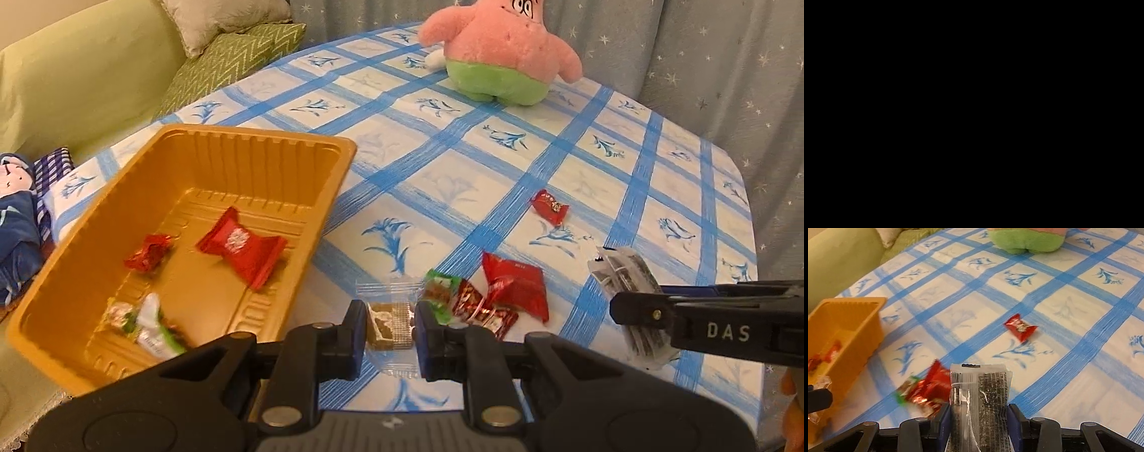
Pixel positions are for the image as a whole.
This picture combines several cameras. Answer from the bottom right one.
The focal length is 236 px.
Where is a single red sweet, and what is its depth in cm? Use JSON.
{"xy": [1019, 328], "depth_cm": 29.7}
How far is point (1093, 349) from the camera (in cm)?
26.2
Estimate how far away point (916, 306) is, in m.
0.416
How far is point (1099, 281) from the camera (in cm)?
34.4
